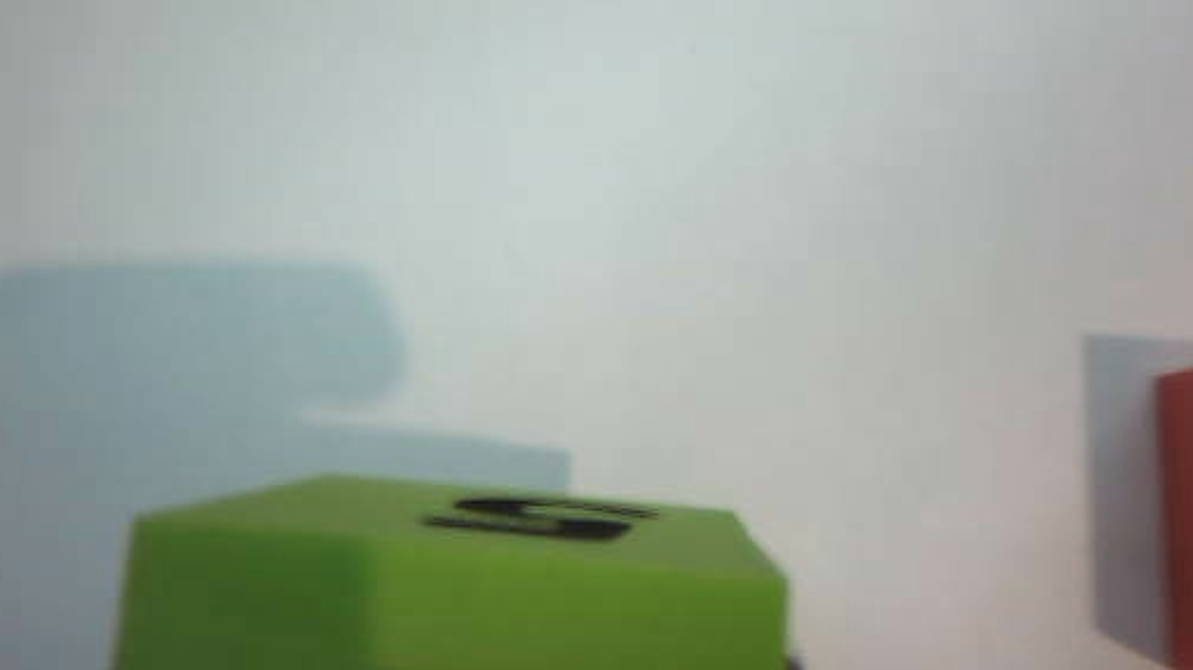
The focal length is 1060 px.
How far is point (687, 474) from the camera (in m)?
0.191
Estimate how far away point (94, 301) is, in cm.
20.1
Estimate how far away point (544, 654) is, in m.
0.074
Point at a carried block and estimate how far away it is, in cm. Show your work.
Position in the image: (444, 643)
Edges: (120, 630), (786, 630)
Apparent size = 786 - 120 = 666 px
Physical size ≈ 4.8 cm
Depth = focal length · physical size / apparent size = 1060 · 4.8 / 666 = 7.6 cm
